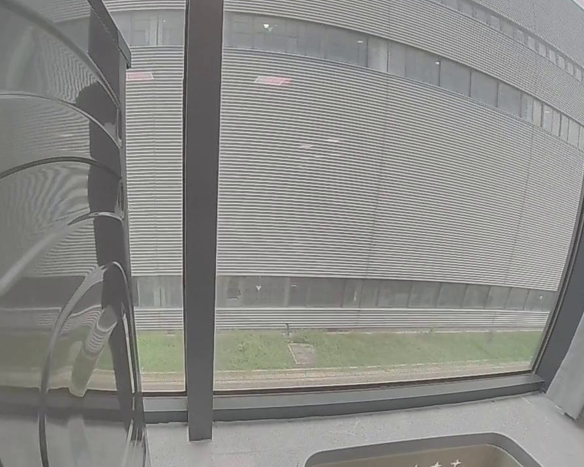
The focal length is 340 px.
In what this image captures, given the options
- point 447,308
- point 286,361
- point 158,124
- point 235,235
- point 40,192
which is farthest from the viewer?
point 447,308

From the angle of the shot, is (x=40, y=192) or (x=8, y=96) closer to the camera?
(x=8, y=96)

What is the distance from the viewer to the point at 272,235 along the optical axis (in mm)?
904

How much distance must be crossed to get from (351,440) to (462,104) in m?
1.04

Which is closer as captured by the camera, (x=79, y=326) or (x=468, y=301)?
(x=79, y=326)

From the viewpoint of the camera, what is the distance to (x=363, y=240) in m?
0.98

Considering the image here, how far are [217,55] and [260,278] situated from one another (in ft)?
1.78

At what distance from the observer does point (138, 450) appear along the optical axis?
370mm

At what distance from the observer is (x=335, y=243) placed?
0.96m

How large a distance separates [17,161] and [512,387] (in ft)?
5.31

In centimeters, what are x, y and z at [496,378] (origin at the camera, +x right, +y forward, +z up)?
(86.7, 124.2, -53.0)

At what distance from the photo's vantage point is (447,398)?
1.10 m

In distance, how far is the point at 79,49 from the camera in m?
0.22

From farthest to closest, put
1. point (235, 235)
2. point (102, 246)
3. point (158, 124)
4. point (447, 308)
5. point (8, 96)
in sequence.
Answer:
point (447, 308), point (235, 235), point (158, 124), point (102, 246), point (8, 96)

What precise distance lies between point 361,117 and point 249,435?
909 mm

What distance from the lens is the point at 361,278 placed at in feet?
3.28

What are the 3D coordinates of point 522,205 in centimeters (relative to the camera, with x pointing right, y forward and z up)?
(80.9, 114.7, 14.1)

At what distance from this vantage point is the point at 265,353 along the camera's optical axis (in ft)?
3.13

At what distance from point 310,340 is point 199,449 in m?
0.45

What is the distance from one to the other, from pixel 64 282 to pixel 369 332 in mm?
983

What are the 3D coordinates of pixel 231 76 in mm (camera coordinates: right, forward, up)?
(-129, 816, 383)

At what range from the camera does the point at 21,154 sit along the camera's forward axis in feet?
0.45

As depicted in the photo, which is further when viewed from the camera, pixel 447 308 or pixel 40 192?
pixel 447 308
